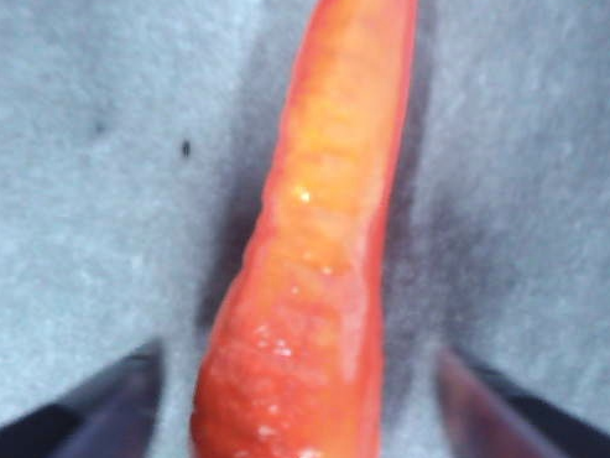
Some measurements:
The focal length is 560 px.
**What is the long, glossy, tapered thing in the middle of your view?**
It looks like a carrot, possibly a toy one.

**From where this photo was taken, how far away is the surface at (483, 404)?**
The surface at (483, 404) sits about 9.8 cm away.

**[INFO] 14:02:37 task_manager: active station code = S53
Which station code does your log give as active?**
The active station code is S53.

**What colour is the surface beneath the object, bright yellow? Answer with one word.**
Grey.

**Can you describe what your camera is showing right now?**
A shiny red-orange carrot-like object lies on a grey surface, with the blurry dark tips of my gripper at the bottom corners.

